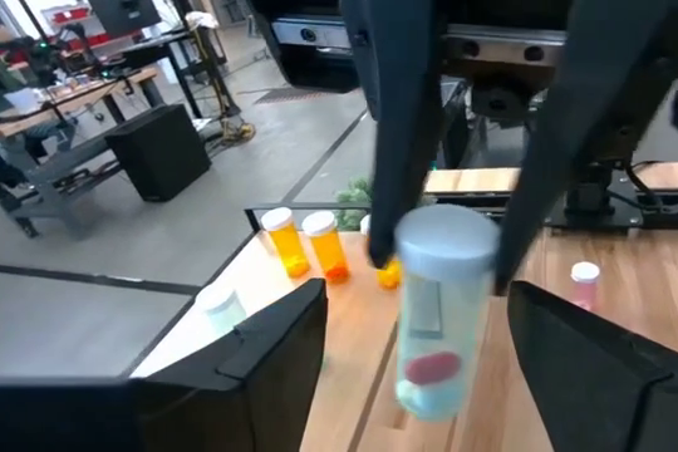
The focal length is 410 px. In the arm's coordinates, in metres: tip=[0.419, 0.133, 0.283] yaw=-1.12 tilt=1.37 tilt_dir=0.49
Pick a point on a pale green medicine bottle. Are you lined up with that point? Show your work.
Pale green medicine bottle: pixel (427, 329)
Where the gripper would land if lowered straight down: (434, 333)
Offset right in the image ≈ -0.002 m
Offset up in the image ≈ 0.004 m
Image right, in the arm's axes = (cos(yaw), sin(yaw)) = (cos(-1.12), sin(-1.12)) = (0.436, -0.900)
Image up, in the arm's axes = (-sin(yaw), cos(yaw)) = (0.900, 0.436)
Move = offset right × image right + offset up × image up = -0.002 × (0.436, -0.900) + 0.004 × (0.900, 0.436) = (0.003, 0.004) m
Target = tip + move = (0.419, 0.133) + (0.003, 0.004) = (0.422, 0.137) m
Length of the move = √(0.003² + 0.004²) = 0.005 m
Lined up (within 0.02 m)? 0.005 < 0.02, so yes
